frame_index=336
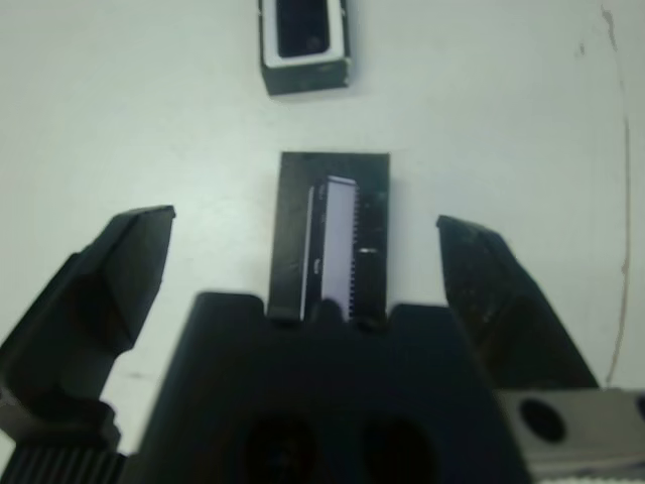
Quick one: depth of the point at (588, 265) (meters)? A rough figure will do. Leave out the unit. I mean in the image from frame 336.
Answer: 0.15
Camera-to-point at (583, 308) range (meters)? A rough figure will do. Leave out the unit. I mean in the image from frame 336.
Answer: 0.15
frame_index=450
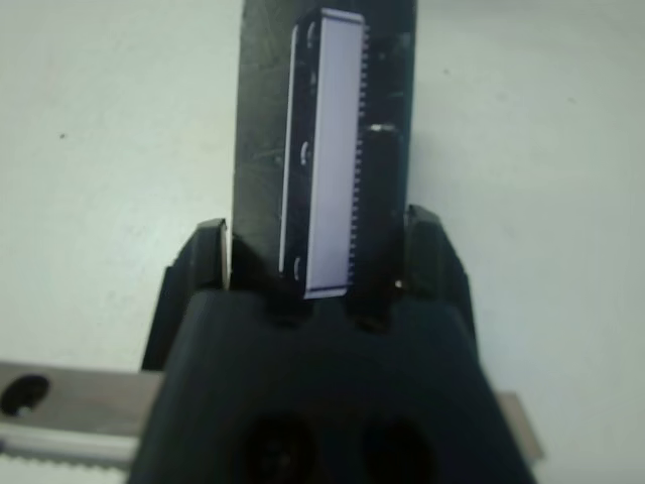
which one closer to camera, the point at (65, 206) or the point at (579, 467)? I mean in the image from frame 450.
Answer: point at (579, 467)
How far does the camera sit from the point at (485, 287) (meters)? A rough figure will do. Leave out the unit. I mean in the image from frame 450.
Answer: 0.12
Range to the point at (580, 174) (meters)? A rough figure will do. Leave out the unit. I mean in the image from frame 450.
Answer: 0.14
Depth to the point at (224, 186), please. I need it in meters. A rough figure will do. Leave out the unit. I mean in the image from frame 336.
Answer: 0.19
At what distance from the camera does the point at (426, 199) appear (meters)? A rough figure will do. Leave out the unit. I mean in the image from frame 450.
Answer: 0.14
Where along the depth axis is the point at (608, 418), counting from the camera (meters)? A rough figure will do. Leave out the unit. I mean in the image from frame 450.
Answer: 0.10
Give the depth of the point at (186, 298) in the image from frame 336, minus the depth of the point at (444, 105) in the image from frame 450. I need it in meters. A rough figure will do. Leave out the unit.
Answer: 0.03
